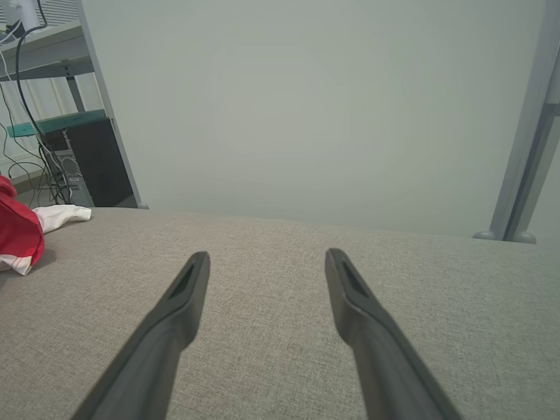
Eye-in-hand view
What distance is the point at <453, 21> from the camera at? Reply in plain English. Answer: That's 50.4 cm.
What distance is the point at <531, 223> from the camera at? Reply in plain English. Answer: That's 57.9 cm.
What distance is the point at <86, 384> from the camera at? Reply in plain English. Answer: That's 18.5 cm.
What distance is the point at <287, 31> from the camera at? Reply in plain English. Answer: That's 59.1 cm.
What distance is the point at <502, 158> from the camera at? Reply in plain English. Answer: That's 55.3 cm.
